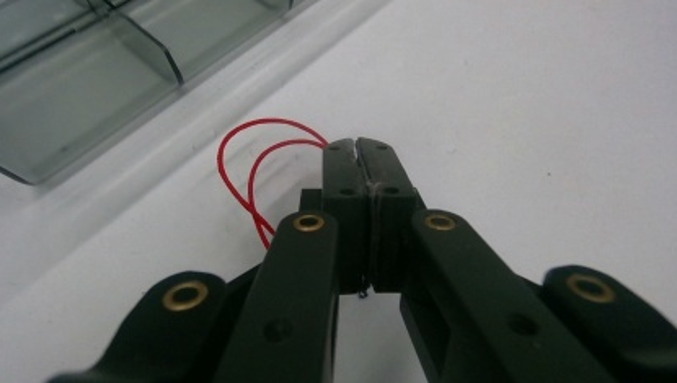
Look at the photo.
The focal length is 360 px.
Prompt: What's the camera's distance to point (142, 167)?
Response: 12.7 cm

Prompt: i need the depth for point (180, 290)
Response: 6.1 cm

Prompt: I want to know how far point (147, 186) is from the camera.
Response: 12.4 cm

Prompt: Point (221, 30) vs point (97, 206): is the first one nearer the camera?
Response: no

